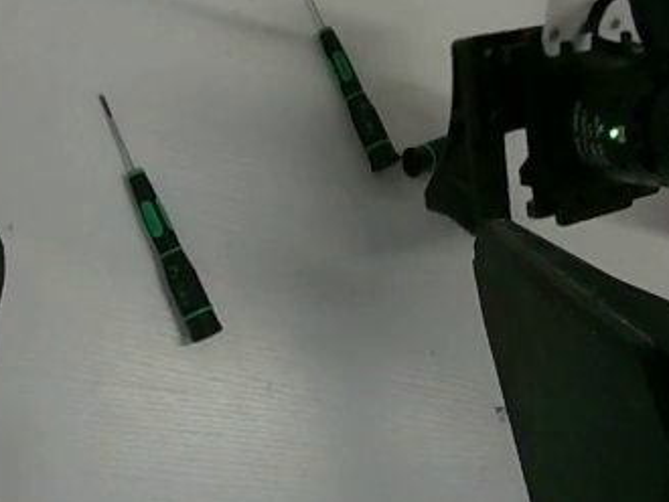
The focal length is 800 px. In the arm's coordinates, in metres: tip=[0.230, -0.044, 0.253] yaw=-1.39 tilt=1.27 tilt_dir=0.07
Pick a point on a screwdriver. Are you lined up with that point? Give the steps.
Screwdriver: pixel (380, 154)
Spot straight below the gripper: (75, 372)
Offset right in the image ≈ 0.166 m
Offset up in the image ≈ 0.128 m
Image right, in the arm's axes = (cos(yaw), sin(yaw)) = (cos(-1.39), sin(-1.39)) = (0.180, -0.984)
Image up, in the arm's axes = (-sin(yaw), cos(yaw)) = (0.984, 0.180)
Move = offset right × image right + offset up × image up = 0.166 × (0.180, -0.984) + 0.128 × (0.984, 0.180) = (0.156, -0.140) m
New position = tip + move = (0.230, -0.044) + (0.156, -0.140) = (0.386, -0.184) m
Length of the move = √(0.156² + (-0.140)²) = 0.210 m
Lined up (within 0.02 m)? 0.210 ≥ 0.02, so no
